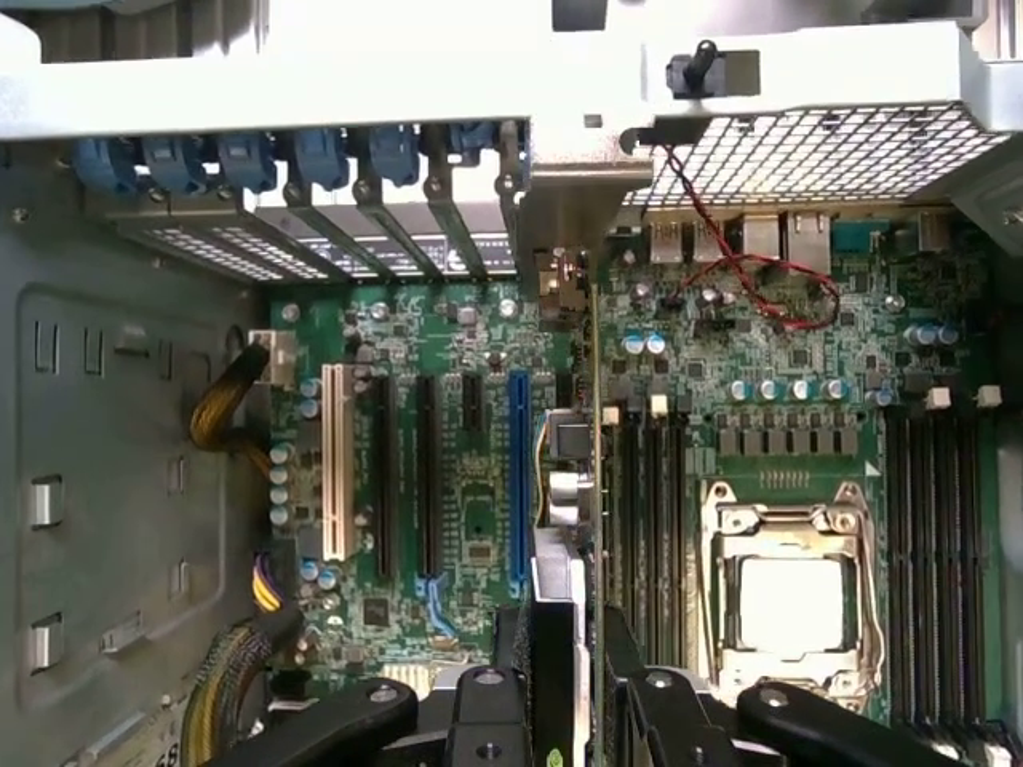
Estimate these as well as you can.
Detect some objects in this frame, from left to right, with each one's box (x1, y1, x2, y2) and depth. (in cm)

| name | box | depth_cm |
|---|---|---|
| blue plastic clip | [72, 139, 139, 197] | 16.8 |
| blue plastic clip | [142, 137, 208, 195] | 16.8 |
| black yellow cable bundle | [181, 604, 302, 767] | 21.3 |
| black yellow cable bundle | [190, 344, 270, 476] | 22.5 |
| blue plastic clip | [217, 133, 278, 193] | 16.7 |
| blue plastic clip | [293, 128, 350, 192] | 16.5 |
| blue plastic clip | [369, 125, 420, 187] | 16.4 |
| black memory slot | [372, 376, 400, 580] | 28.1 |
| black memory slot | [416, 376, 443, 577] | 27.9 |
| blue plastic clip | [449, 121, 497, 166] | 16.8 |
| black expansion slot | [462, 372, 486, 435] | 27.7 |
| blue expansion slot | [508, 371, 532, 598] | 27.9 |
| black memory slot | [619, 403, 641, 633] | 27.7 |
| black memory slot | [643, 415, 667, 663] | 27.6 |
| black memory slot | [665, 414, 687, 668] | 27.4 |
| black memory slot | [886, 407, 914, 724] | 26.8 |
| black memory slot | [910, 417, 940, 722] | 26.8 |
| black memory slot | [930, 412, 967, 722] | 26.7 |
| black memory slot | [956, 417, 986, 721] | 26.5 |

